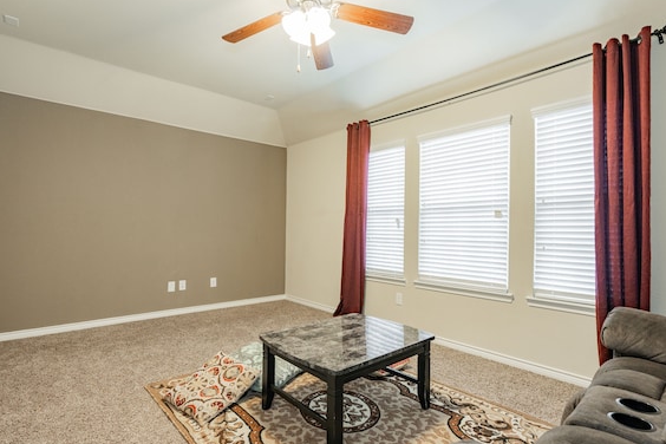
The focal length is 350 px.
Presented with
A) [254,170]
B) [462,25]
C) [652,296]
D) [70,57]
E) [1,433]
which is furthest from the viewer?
[254,170]

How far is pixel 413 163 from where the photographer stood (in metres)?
3.91

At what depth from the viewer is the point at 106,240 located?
4.15m

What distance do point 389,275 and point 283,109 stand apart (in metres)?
2.77

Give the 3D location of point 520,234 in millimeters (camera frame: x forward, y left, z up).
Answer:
(3036, -1605, -108)

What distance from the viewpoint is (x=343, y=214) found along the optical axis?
15.8 ft

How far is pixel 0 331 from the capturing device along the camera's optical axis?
11.5 ft

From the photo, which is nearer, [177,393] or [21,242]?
[177,393]

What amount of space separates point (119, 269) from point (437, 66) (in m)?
4.19

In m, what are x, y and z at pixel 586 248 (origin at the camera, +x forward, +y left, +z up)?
(2.66, -1.90, -0.20)

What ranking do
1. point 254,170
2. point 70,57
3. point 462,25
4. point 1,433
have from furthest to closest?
1. point 254,170
2. point 70,57
3. point 462,25
4. point 1,433

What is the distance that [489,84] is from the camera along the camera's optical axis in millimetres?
3250

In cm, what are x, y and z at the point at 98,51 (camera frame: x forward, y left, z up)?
(345, 229, 166)

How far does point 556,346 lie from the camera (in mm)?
2781

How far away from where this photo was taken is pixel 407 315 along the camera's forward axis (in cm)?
391

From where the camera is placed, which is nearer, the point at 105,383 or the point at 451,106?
the point at 105,383

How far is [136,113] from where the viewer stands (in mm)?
4313

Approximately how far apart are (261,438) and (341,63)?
11.0ft

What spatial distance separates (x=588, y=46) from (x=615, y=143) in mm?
785

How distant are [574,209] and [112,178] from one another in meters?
4.74

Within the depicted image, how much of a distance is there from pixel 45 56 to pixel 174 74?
115 cm

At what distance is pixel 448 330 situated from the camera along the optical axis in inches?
139

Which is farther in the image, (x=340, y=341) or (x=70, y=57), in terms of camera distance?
(x=70, y=57)
